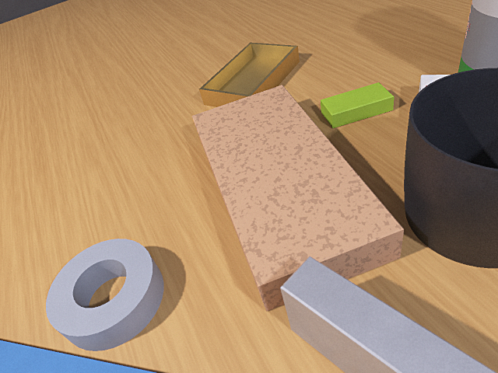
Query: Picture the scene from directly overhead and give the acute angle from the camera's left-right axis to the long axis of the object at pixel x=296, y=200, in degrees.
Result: ~72°.
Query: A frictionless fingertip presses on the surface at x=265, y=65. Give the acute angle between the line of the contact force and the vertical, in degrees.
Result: ~0°.
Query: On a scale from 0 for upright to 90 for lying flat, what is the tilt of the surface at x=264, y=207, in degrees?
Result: ~90°.
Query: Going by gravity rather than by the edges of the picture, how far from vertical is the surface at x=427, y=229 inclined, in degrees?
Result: ~5°.
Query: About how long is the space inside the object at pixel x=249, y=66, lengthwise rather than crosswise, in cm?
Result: ~9.1 cm.
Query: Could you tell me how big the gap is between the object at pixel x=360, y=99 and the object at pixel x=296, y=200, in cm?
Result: ~2.2 cm.
